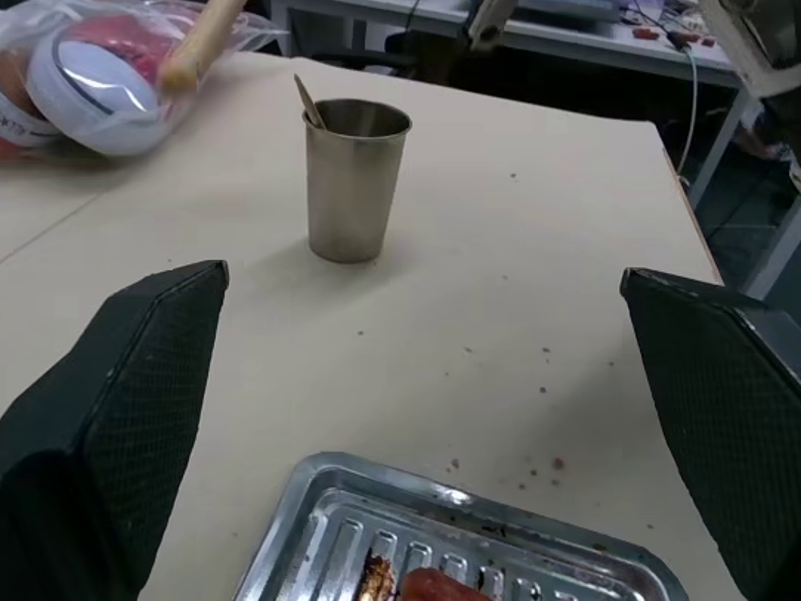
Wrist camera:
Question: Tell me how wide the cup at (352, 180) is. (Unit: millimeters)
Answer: Around 51 mm

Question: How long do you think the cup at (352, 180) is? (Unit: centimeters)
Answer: Around 9.8 cm

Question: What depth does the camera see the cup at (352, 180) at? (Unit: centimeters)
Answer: Around 32.6 cm

